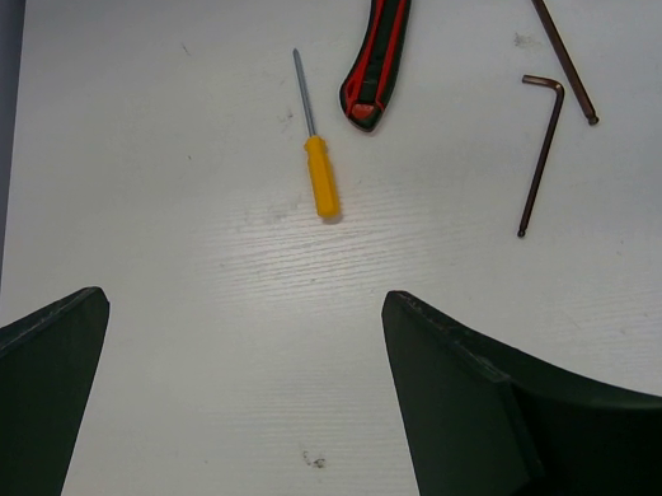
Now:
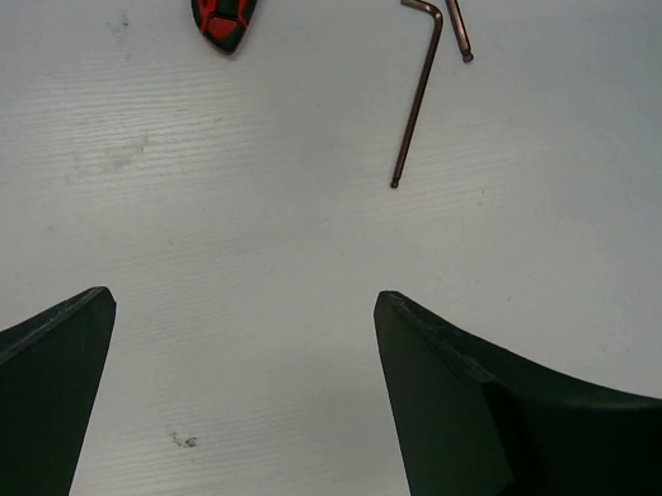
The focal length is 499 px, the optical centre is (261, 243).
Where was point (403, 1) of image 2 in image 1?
[524, 80]
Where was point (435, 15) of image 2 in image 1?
[556, 88]
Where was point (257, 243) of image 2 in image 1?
[388, 283]
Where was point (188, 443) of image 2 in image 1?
[317, 463]
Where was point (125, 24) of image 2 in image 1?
[289, 116]
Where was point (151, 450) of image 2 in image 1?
[284, 465]
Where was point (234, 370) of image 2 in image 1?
[363, 398]
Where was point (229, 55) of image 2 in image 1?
[369, 132]
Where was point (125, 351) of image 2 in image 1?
[269, 370]
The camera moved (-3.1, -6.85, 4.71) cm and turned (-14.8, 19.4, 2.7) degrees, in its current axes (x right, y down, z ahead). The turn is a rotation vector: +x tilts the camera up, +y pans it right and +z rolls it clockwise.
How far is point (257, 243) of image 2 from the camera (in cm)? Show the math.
Same point in image 1: (388, 283)
Lens distortion: small
Corrected for the turn = (388, 283) rotated by (14.8, -19.4, -2.7) degrees = (215, 151)
Parallax in y = 151 - 243 = -92 px
Pixels from centre = 151 - 243 = -92 px
Depth = (focal length * move down - pixels from centre * move ahead) / parallax = (499 * (-6.85) - (-92) * 4.71) / (-92) = (-3418.15 - (-433.32)) / (-92) = -2984.83 / (-92) = 32.4 cm
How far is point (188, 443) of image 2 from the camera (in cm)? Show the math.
Same point in image 1: (317, 463)
Lens distortion: small
Corrected for the turn = (317, 463) rotated by (14.8, -19.4, -2.7) degrees = (154, 325)
Parallax in y = 325 - 443 = -118 px
Pixels from centre = 325 - 243 = 82 px
Depth = (focal length * move down - pixels from centre * move ahead) / parallax = (499 * (-6.85) - 82 * 4.71) / (-118) = (-3418.15 - 386.22) / (-118) = -3804.37 / (-118) = 32.2 cm
